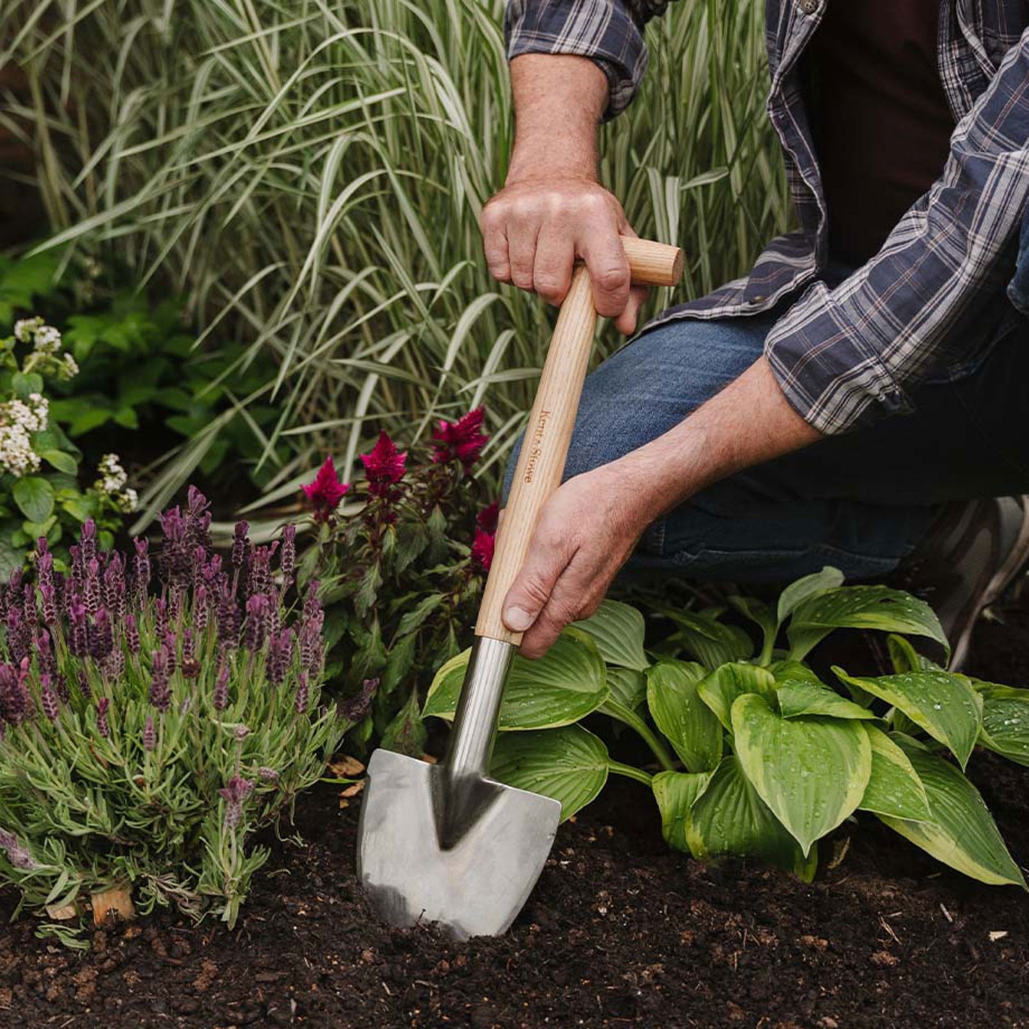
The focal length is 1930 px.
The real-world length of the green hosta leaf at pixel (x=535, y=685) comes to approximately 0.4 ft.
